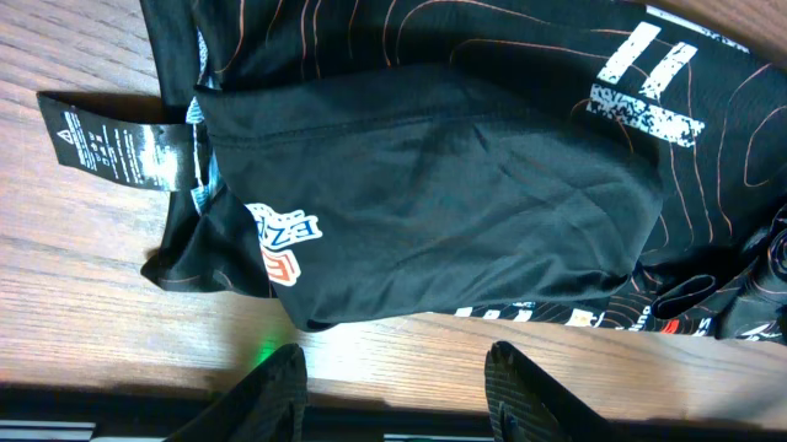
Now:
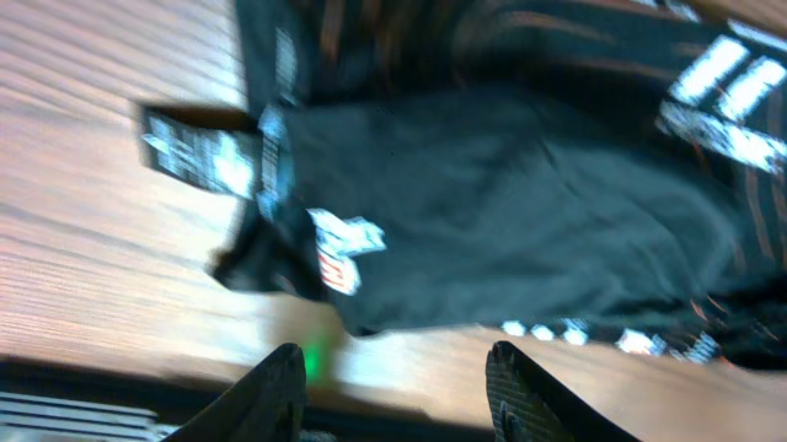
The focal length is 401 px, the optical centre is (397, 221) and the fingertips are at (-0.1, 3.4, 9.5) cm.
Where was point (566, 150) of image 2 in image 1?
[497, 132]
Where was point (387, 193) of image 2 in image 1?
[320, 180]
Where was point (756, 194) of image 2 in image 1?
[674, 170]
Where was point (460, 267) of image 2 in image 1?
[403, 253]
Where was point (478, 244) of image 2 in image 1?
[419, 230]
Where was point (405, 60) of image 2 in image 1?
[323, 39]
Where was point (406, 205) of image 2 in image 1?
[341, 192]
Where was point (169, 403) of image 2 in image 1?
[114, 413]
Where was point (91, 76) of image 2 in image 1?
out of view
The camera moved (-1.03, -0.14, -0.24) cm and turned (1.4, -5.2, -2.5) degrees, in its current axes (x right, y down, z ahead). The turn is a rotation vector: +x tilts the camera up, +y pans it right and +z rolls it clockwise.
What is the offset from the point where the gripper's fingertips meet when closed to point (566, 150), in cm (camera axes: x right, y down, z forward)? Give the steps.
Match in image 1: (497, 132)
Lens distortion: small
Without the rotation = (497, 132) rotated by (-1.4, 5.2, 2.5) degrees = (540, 145)
Shift in x = 540 - 566 = -26 px
Pixels from centre = 540 - 397 = 143 px
Depth = (focal length * move right - pixels from centre * move ahead) / shift = (401 * (-1.03) - 143 * (-0.24)) / (-26) = (-413.03 - (-34.32)) / (-26) = -378.71 / (-26) = 14.6 cm
Right of the camera = (x - centre x) * depth / focal length = (566 - 397) * 14.6 / 401 = 6.2 cm
Down from the camera = (y - centre y) * depth / focal length = (150 - 221) * 14.6 / 401 = -2.6 cm
Offset = (right, down, depth) - fingertips = (6.2, -2.6, 14.6) - (-0.1, 3.4, 9.5) = (6.3, -6.0, 5.1) cm
Would the fingertips close on that exact spot? no
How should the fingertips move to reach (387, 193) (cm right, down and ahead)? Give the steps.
Match in image 1: (320, 180)
Lens distortion: small
Without the rotation = (320, 180) rotated by (-1.4, 5.2, 2.5) degrees = (359, 188)
Shift in x = 359 - 387 = -28 px
Pixels from centre = 359 - 397 = -38 px
Depth = (focal length * move right - pixels from centre * move ahead) / shift = (401 * (-1.03) - (-38) * (-0.24)) / (-28) = (-413.03 - 9.12) / (-28) = -422.15 / (-28) = 15.1 cm
Right of the camera = (x - centre x) * depth / focal length = (387 - 397) * 15.1 / 401 = -0.4 cm
Down from the camera = (y - centre y) * depth / focal length = (193 - 221) * 15.1 / 401 = -1.1 cm
Offset = (right, down, depth) - fingertips = (-0.4, -1.1, 15.1) - (-0.1, 3.4, 9.5) = (-0.3, -4.5, 5.6) cm
Would the fingertips close on that exact spot? no
